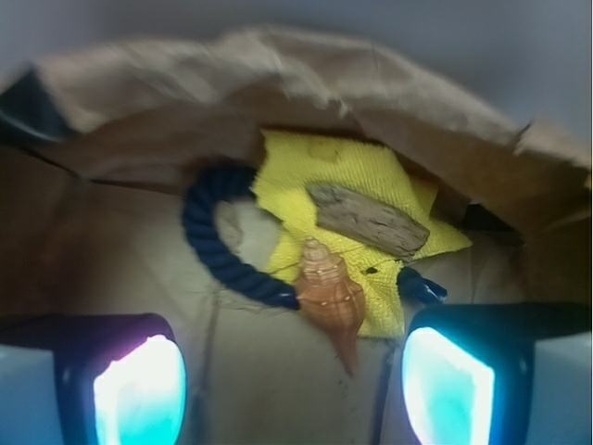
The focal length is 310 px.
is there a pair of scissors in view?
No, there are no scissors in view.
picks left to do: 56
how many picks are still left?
56 picks
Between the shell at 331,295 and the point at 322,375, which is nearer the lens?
shell at 331,295
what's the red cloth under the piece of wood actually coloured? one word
Yellow
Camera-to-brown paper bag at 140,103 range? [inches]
3.6
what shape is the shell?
a pointed spiral, tapered at both ends
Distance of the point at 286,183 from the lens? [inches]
6.2
